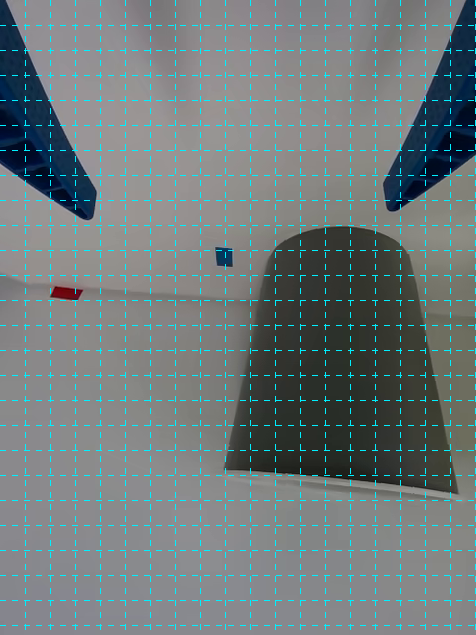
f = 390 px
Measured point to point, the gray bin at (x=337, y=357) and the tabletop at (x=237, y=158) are 18 centimeters apart.
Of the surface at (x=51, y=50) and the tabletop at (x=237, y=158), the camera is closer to the surface at (x=51, y=50).
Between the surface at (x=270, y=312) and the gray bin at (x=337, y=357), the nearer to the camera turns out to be the gray bin at (x=337, y=357).
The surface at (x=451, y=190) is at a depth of 31 centimeters.
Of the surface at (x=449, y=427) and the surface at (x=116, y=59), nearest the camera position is the surface at (x=116, y=59).
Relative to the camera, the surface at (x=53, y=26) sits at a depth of 24 centimeters.
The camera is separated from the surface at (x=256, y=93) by 26 centimeters.
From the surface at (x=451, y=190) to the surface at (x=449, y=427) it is 28 centimeters.
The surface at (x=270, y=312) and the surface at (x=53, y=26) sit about 26 centimeters from each other.
